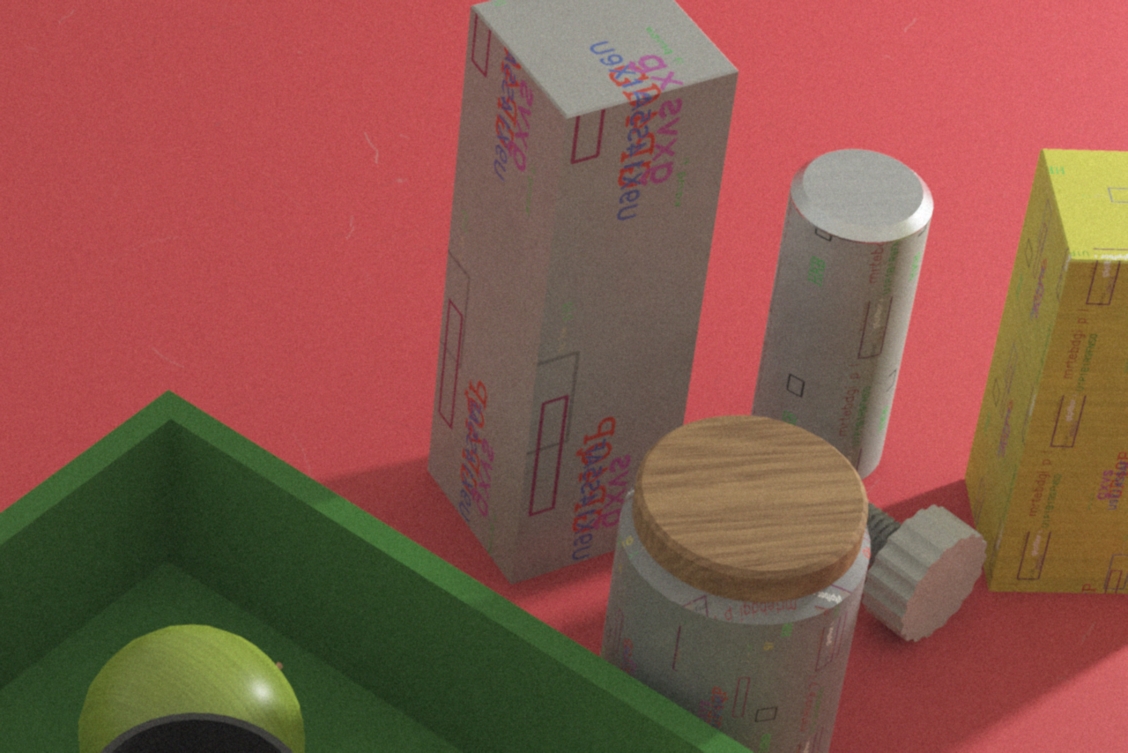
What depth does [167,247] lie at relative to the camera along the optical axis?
4.810 ft

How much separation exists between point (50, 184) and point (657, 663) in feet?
1.35

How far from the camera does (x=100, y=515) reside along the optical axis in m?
1.27

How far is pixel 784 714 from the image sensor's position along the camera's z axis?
122.0 cm

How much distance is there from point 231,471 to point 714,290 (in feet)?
0.92

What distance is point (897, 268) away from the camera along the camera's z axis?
1.32 metres

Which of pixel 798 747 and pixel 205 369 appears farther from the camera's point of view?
pixel 205 369

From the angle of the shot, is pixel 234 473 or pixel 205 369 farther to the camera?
pixel 205 369

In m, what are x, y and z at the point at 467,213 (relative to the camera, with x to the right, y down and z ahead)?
(-0.035, -0.058, 1.283)

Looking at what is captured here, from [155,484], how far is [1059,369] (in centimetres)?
32.8

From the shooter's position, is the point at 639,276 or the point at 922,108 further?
the point at 922,108

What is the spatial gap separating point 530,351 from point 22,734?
224 mm

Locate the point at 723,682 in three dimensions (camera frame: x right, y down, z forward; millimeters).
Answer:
(54, 103, 1204)

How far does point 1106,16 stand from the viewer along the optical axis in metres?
1.65

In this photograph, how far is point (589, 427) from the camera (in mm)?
1304

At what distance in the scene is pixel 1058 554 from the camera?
1350mm

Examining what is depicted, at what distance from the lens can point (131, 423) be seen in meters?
1.28
